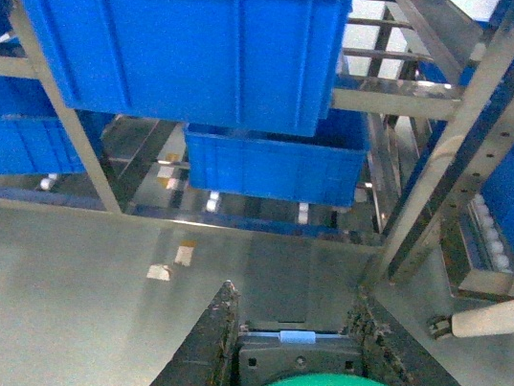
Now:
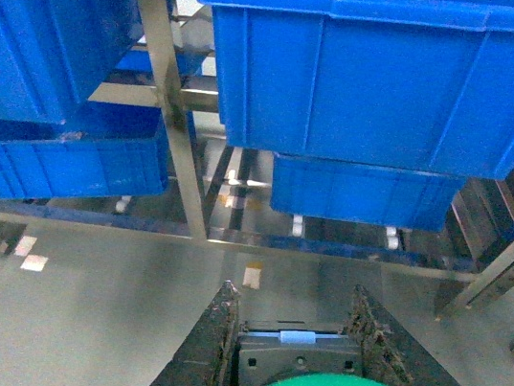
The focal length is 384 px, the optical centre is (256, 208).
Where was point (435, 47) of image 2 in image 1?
[199, 5]
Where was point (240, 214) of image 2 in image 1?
[179, 195]
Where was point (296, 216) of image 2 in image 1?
[213, 193]
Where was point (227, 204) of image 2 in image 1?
[168, 185]
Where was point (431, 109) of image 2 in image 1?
[220, 66]
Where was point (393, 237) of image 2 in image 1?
[305, 212]
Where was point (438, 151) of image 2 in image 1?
[243, 108]
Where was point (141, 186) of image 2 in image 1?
[64, 163]
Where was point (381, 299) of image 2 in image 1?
[307, 275]
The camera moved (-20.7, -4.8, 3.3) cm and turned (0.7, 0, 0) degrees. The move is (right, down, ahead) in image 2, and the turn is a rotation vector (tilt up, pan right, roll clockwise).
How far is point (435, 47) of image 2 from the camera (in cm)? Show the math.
In image 1: (199, 5)
Lens distortion: small
Without the rotation = (199, 5) rotated by (-0.7, 0, 0) degrees = (199, 11)
Disparity in x = 199 - 435 = -236 px
Pixels from centre = 199 - 256 = -57 px
Depth = (focal length × move right - pixels from centre × move ahead) / disparity = (384 × (-20.7) - (-57) × 3.3) / (-236) = (-7948.8 - (-188.1)) / (-236) = -7760.7 / (-236) = 32.9 cm
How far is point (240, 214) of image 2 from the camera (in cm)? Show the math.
In image 1: (179, 195)
Lens distortion: small
Without the rotation = (179, 195) rotated by (-0.7, 0, 0) degrees = (179, 200)
Disparity in x = 179 - 240 = -61 px
Pixels from centre = 179 - 256 = -77 px
Depth = (focal length × move right - pixels from centre × move ahead) / disparity = (384 × (-20.7) - (-77) × 3.3) / (-61) = (-7948.8 - (-254.1)) / (-61) = -7694.7 / (-61) = 126.1 cm
